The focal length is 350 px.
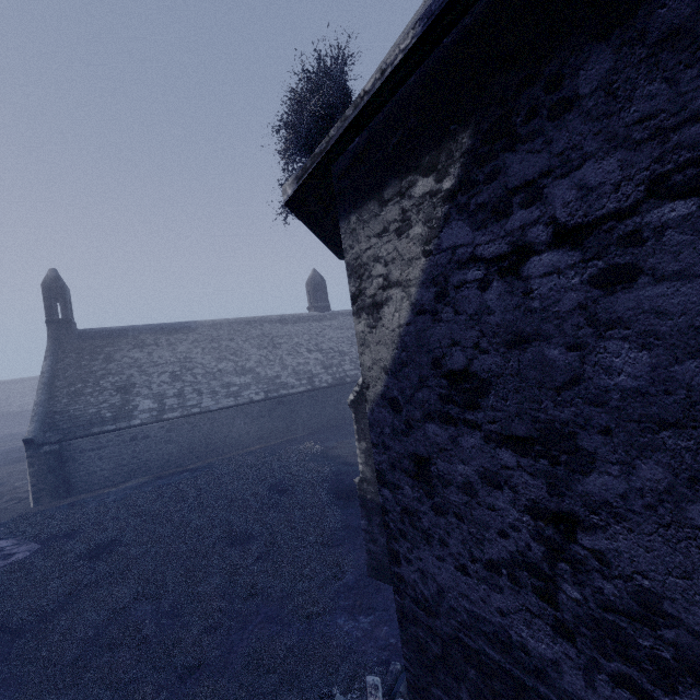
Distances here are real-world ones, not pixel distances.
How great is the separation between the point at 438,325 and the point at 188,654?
293 inches

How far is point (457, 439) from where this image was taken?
3.00 metres

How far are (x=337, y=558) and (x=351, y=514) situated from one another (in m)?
2.82

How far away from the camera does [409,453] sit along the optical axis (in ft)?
11.8

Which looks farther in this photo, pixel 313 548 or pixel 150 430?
pixel 150 430

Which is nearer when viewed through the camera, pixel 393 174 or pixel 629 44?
pixel 629 44

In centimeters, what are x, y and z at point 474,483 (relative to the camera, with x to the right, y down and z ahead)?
(103, 111, 291)

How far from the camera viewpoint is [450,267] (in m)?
2.84

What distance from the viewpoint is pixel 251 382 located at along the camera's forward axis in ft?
76.9

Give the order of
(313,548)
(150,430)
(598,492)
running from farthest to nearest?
(150,430) → (313,548) → (598,492)

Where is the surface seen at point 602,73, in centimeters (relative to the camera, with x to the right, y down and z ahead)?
(131, -144, 182)

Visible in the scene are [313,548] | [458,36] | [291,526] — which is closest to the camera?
[458,36]

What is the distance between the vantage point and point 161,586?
838 centimetres

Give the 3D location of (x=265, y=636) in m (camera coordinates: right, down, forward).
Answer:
(-1.51, 5.08, 6.21)

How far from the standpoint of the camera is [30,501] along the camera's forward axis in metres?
16.6

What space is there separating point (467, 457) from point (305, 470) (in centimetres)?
1310

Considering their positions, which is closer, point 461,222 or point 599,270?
point 599,270

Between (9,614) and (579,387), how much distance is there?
42.5 ft

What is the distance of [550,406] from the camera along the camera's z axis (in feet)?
7.47

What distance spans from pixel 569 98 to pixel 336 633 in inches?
324

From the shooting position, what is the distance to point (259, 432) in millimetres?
22469

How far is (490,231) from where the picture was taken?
249cm

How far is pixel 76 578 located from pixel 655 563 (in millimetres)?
12517
